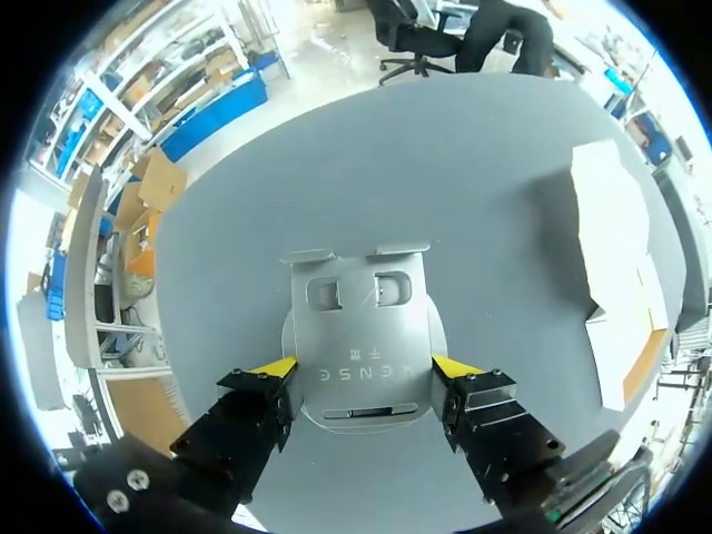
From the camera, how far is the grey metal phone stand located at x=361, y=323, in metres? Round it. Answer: 0.11 metres
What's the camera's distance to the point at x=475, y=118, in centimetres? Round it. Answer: 27 centimetres
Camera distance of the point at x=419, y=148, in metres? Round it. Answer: 0.26 metres
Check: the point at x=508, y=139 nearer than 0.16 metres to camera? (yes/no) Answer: no
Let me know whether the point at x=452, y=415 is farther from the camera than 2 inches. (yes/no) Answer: yes
